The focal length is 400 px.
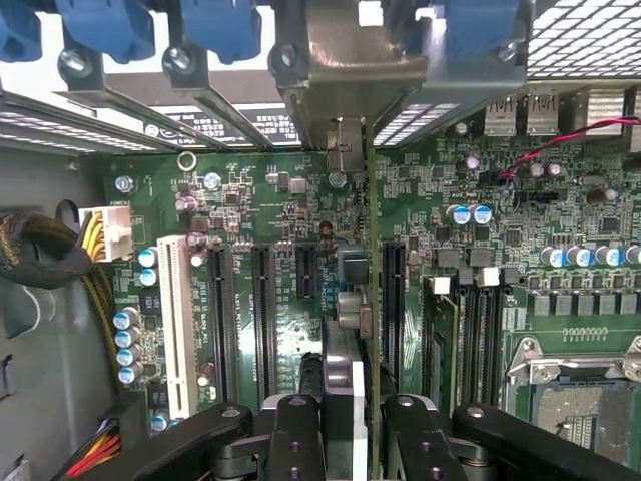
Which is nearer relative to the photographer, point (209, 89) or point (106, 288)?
point (209, 89)

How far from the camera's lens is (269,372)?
0.195m

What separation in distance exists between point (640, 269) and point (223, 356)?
20.6 centimetres

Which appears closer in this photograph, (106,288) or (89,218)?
(89,218)

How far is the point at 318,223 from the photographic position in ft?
0.611

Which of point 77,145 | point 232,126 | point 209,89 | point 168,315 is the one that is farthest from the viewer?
point 168,315

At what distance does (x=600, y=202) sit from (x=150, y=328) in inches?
8.67

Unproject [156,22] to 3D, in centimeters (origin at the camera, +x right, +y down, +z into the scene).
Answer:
(-2.9, -3.9, 6.9)

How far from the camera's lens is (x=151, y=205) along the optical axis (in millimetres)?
185

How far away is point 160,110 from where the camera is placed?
0.099m

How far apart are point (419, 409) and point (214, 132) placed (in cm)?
10.7

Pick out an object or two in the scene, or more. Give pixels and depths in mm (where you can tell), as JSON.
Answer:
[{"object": "CPU socket", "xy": [575, 386], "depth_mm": 193}, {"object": "gpu", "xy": [352, 302]}]

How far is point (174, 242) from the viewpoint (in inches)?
6.86

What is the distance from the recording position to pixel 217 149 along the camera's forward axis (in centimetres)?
17.9

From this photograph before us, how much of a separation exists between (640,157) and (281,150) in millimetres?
164

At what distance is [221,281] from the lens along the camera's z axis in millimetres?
187

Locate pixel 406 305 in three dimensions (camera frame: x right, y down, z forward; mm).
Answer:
(42, 29, 192)

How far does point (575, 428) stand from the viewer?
0.197 meters
